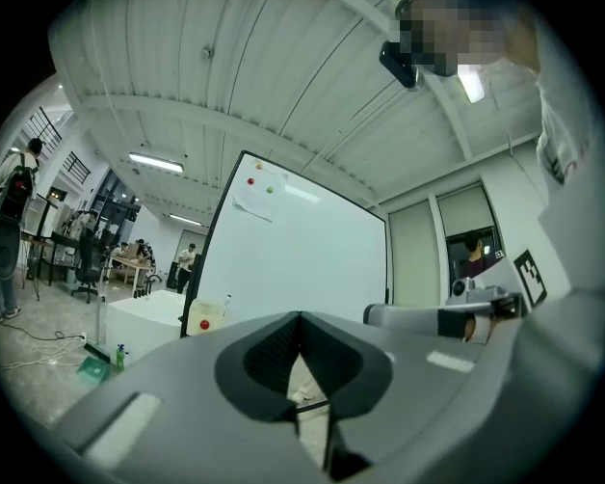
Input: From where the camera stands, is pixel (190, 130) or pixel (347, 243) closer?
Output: pixel (347, 243)
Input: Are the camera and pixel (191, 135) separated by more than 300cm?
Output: no
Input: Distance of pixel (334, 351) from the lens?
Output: approximately 6.8cm
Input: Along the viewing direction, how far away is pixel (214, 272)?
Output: approximately 46.6cm
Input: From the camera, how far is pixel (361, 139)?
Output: approximately 140.4cm
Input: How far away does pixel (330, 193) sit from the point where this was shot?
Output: approximately 81.5cm
